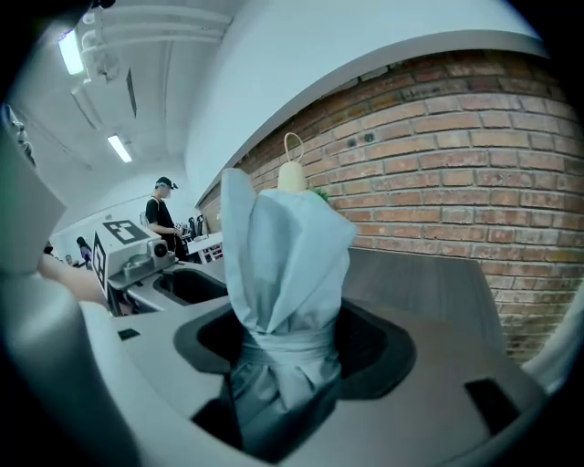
Q1. How far away from the viewer does point (307, 149) sit?
A1. 61.5 cm

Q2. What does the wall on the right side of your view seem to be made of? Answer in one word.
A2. Brick

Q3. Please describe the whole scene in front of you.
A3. A pale blue cloth bundle, gathered in at its middle, stands in front of a dark opening in a grey surface. A brick wall with a white section above it runs along the right, and a person in dark clothes and a cap stands in the background on the left. Bright strip lights hang from the white ceiling, and a black-and-white square marker is visible on the left.

Q4. Distance from camera: which is greater, point (184, 161) or the spot @ (288, 242)?
A4. point (184, 161)

Q5. Can you tell me whether point (274, 164) or point (289, 180) is closer to the camera?
A5. point (289, 180)

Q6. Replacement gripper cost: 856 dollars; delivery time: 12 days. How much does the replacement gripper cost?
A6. The replacement gripper costs 856 dollars.

Q7. What distance is there between point (184, 161) and the spot @ (288, 242)?
A7. 426.8 cm

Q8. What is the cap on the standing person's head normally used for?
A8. A cap is normally worn to cover the head and shade the eyes from light.

